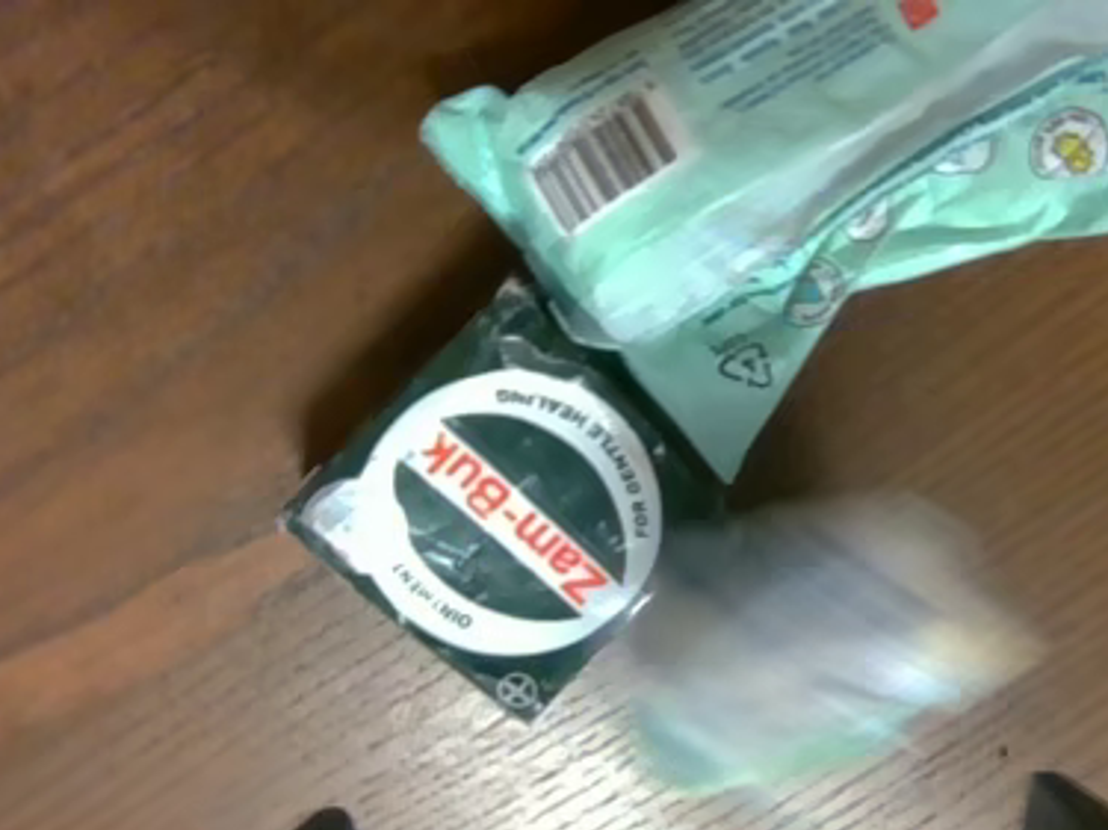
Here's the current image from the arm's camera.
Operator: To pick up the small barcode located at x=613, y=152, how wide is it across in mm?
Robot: 12
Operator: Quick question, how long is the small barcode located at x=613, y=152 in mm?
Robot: 23
